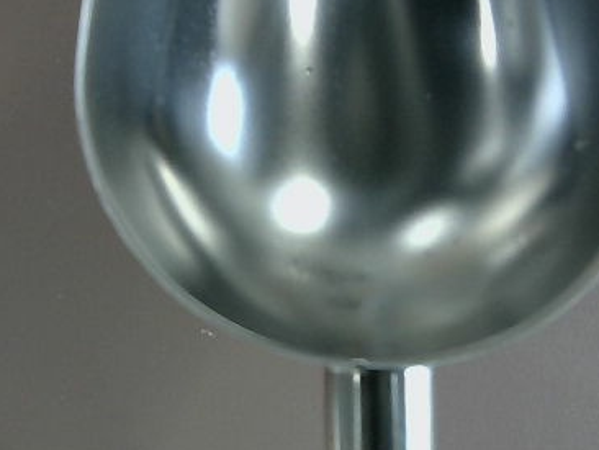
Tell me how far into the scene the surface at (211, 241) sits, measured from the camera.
13.5cm.
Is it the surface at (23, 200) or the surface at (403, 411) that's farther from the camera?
The surface at (23, 200).
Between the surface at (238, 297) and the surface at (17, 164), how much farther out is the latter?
16.2cm.
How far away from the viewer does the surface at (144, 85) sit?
13.8cm.
